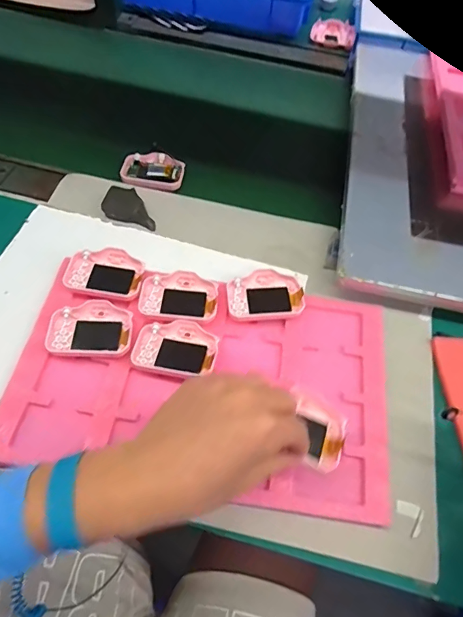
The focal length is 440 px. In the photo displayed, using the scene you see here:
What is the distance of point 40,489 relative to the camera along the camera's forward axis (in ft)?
0.94

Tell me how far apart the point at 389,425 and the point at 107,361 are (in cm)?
29.0

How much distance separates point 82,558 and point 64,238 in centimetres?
36.3

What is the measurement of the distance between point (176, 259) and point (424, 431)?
13.20 inches

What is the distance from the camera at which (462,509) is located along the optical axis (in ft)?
1.33

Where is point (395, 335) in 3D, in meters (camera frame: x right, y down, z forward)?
(0.180, 0.030, 0.480)

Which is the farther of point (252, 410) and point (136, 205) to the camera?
point (136, 205)

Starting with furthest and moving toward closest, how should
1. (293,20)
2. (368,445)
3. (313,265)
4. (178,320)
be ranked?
(293,20) > (313,265) > (178,320) > (368,445)

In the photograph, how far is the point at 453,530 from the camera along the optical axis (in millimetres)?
396

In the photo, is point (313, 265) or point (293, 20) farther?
point (293, 20)

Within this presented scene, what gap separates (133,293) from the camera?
47.6 cm

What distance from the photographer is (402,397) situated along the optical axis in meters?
0.45

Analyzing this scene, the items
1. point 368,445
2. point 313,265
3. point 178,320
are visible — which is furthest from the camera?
point 313,265

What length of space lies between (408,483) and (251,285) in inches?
10.03

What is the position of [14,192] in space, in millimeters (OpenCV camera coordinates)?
(-287, -154, 575)

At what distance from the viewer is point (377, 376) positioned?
45.4 centimetres

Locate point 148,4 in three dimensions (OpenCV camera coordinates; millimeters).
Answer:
(-161, -591, 846)

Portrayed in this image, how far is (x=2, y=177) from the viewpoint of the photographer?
0.58 m

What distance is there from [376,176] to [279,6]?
1.520ft

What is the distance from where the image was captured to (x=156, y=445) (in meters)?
0.29

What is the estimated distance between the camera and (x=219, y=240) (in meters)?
0.55

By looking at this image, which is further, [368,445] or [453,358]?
[453,358]

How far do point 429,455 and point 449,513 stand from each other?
0.05 meters
